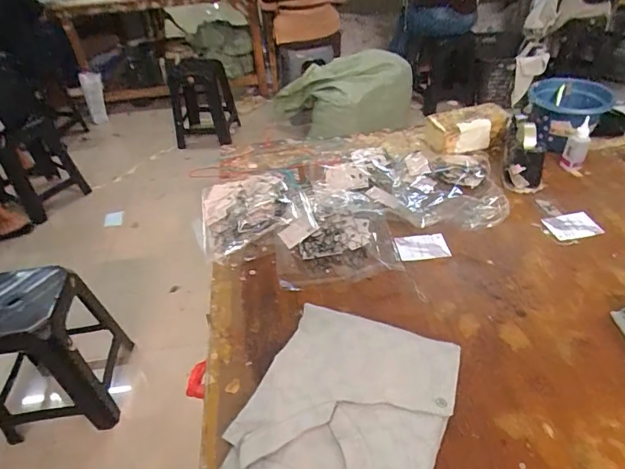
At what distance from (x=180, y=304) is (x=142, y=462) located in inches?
22.36

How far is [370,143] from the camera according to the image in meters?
1.201

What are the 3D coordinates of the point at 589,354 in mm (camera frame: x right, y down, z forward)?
(430, 187, 690)

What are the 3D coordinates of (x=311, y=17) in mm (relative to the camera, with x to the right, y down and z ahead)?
(-5, -1008, 2062)

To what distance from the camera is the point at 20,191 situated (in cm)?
218.0

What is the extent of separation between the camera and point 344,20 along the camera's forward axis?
2.411m

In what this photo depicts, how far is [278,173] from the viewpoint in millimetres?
1092

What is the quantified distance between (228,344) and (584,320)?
0.593 metres

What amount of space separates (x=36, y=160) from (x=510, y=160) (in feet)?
7.281

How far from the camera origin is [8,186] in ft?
7.057

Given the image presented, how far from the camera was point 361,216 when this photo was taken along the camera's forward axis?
0.944m

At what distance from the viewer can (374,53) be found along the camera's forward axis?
6.772 feet

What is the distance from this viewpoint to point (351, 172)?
3.496 feet

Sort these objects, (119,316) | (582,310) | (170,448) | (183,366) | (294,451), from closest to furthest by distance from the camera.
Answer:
(294,451) → (582,310) → (170,448) → (183,366) → (119,316)

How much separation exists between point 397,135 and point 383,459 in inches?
34.34

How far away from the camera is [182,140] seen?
244.7 centimetres

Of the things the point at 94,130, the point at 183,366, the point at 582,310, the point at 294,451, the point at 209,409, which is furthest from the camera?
the point at 94,130

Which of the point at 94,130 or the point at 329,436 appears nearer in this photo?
the point at 329,436

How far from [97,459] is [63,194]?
1.444 m

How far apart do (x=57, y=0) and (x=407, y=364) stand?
2569 millimetres

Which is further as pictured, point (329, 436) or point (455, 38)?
point (455, 38)

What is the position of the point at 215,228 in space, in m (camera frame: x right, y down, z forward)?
(-0.212, -0.012, 0.968)

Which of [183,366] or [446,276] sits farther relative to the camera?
[183,366]
